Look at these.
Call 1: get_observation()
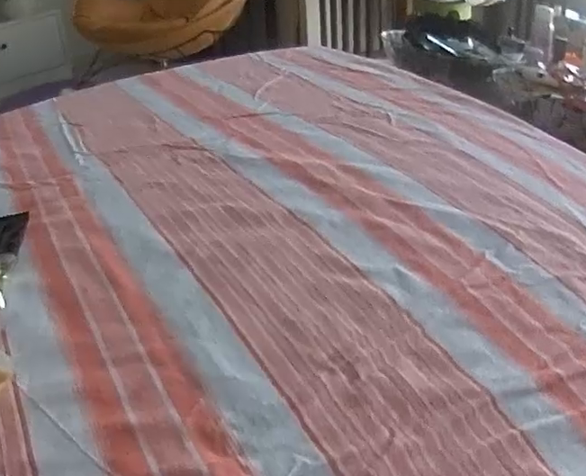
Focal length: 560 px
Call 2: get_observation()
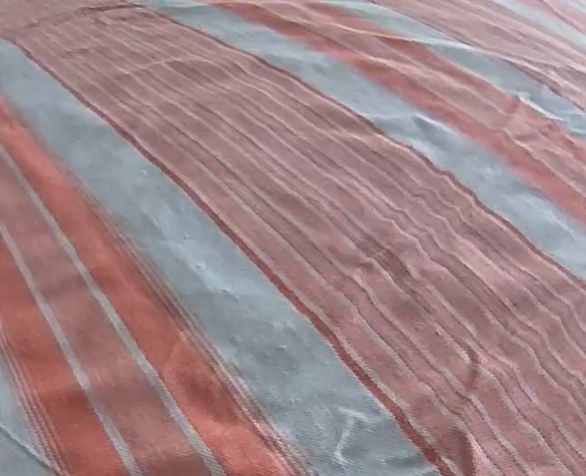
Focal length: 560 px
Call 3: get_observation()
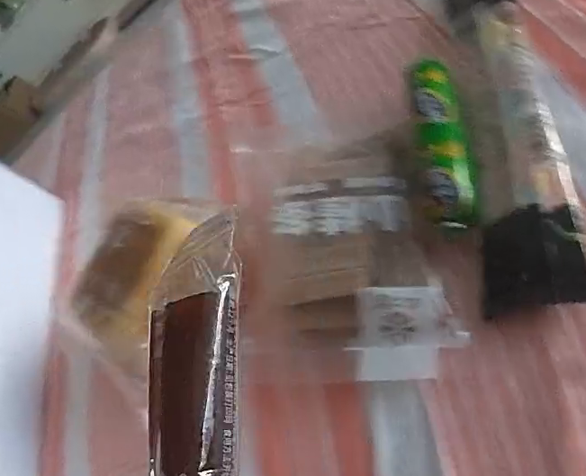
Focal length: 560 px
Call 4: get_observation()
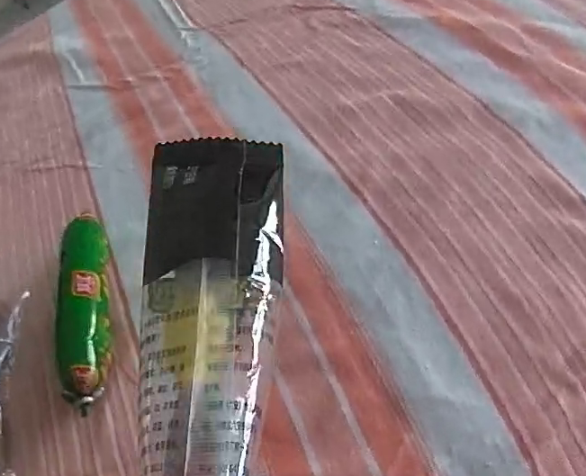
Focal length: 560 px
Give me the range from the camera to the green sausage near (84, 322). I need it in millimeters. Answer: 204 mm
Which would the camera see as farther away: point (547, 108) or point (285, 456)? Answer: Point (547, 108)
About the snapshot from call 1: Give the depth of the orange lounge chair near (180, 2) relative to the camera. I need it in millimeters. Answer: 2103 mm
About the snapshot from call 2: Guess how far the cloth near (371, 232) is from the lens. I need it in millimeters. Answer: 179 mm
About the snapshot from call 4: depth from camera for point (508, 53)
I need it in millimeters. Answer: 277 mm
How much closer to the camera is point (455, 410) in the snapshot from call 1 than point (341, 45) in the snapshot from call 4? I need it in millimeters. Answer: 88 mm
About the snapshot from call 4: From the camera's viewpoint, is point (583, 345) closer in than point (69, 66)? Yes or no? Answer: Yes
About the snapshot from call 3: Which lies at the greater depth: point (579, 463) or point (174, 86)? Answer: Point (174, 86)
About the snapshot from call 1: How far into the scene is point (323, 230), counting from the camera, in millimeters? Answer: 346 mm
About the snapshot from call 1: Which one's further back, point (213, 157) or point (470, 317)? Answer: Point (213, 157)
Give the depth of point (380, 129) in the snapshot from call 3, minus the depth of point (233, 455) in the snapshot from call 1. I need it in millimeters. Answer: 49 mm
